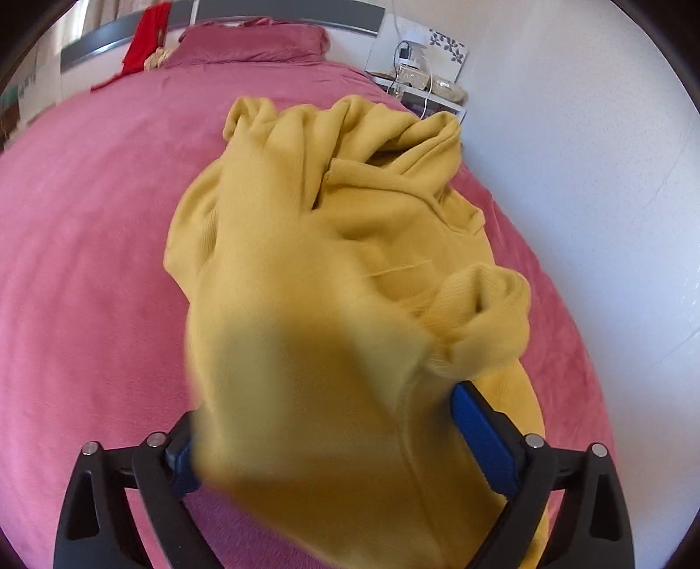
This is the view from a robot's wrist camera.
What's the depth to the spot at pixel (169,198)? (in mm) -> around 171 millimeters
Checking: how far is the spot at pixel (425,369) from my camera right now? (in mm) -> around 99 millimeters
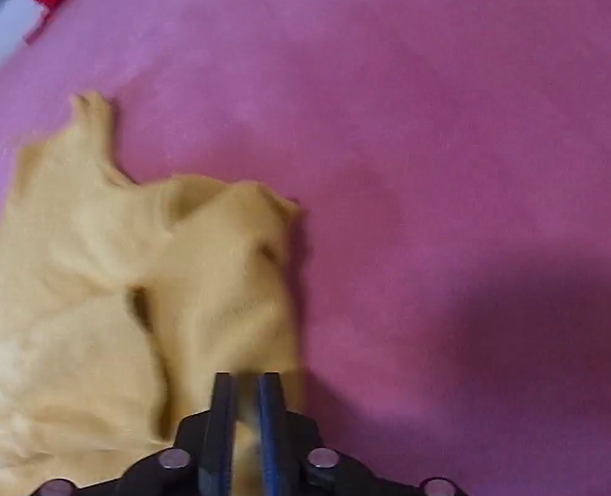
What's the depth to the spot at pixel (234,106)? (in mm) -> around 229 millimeters
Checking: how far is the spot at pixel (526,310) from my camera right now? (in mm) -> around 126 millimeters
